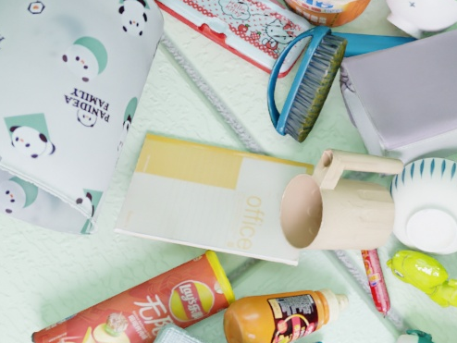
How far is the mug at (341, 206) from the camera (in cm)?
94.2
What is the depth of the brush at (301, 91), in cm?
99.8
